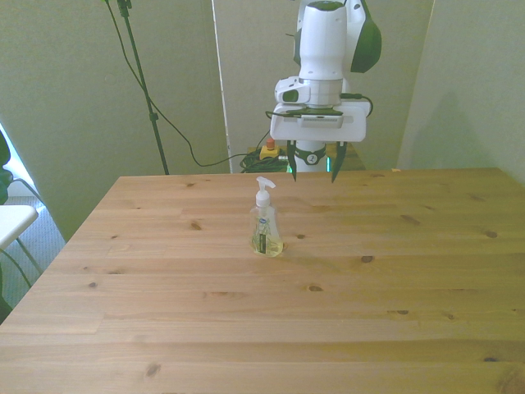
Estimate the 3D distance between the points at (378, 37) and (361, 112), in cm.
15.4
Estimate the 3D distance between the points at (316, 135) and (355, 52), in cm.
17.8
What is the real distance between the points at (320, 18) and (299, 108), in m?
0.159
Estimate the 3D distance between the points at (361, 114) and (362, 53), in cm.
12.3
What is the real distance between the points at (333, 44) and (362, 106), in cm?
13.2
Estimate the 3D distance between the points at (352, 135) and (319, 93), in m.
0.117
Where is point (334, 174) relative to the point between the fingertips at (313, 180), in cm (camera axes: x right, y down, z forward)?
4.2, -1.1, -2.3
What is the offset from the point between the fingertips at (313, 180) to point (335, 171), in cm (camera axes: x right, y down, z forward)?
4.4, -1.7, -2.6
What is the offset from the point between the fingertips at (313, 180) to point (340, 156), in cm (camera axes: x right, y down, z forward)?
4.9, -4.9, -4.3
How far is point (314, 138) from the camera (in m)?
0.675
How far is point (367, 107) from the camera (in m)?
0.649
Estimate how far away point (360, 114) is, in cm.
64.2
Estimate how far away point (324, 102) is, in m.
0.616
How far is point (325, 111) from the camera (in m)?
0.637
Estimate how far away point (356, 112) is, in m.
0.642
